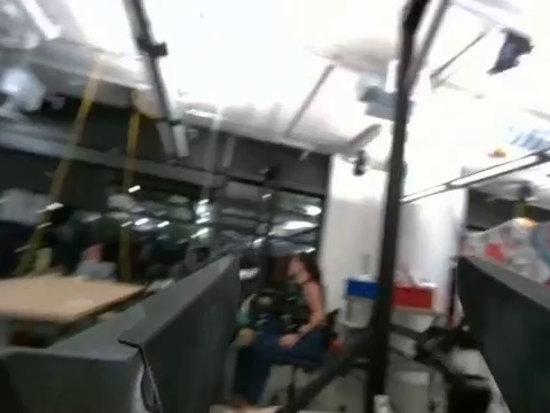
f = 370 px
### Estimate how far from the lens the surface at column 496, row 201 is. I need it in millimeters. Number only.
4940

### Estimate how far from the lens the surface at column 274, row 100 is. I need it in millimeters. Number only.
3836

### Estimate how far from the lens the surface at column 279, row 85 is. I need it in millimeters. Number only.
3543

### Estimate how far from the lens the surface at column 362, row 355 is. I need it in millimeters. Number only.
773

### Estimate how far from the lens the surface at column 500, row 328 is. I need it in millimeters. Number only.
80

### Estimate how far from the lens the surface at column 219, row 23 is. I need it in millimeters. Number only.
2842

